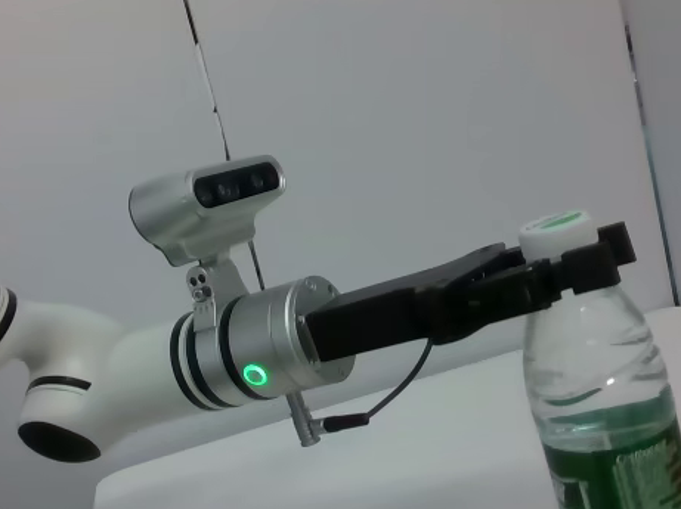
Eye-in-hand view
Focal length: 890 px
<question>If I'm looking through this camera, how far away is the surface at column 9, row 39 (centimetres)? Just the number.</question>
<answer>79.8</answer>
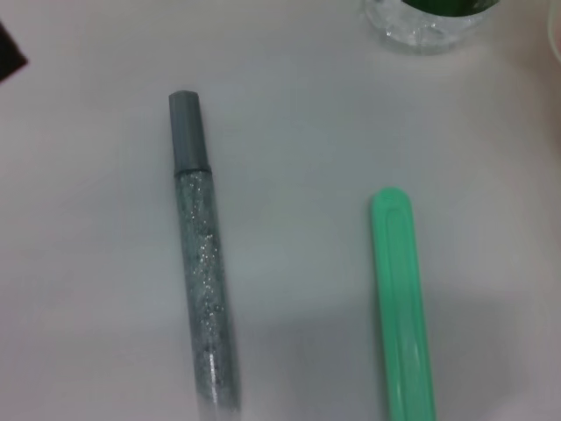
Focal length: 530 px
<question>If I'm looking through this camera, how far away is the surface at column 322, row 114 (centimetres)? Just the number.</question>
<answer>21.9</answer>
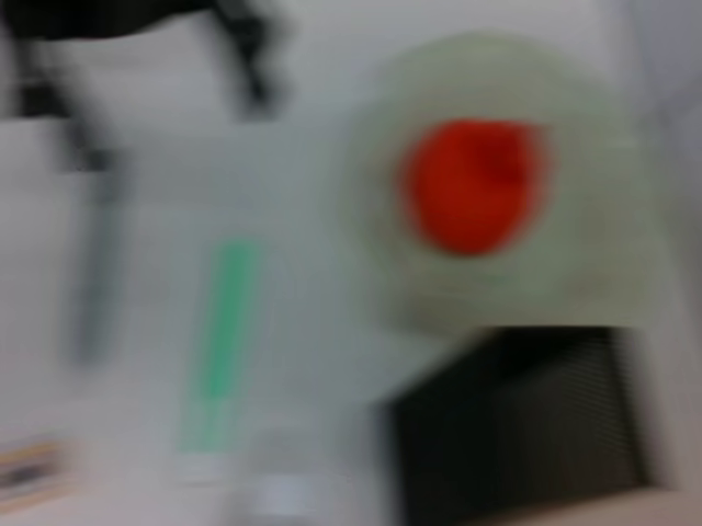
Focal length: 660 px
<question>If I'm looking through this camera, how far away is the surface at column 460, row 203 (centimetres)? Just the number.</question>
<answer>39.8</answer>
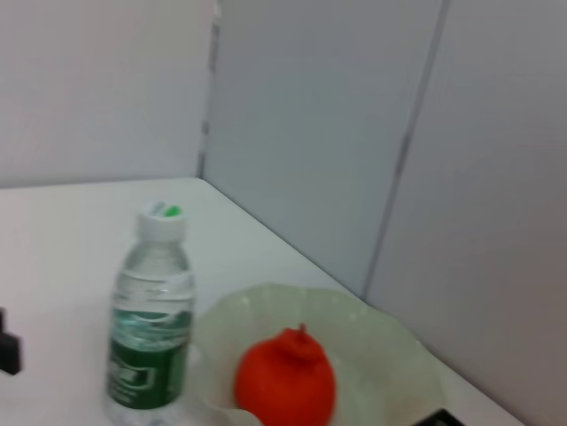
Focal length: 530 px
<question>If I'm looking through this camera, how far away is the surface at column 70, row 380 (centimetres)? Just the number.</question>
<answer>45.4</answer>
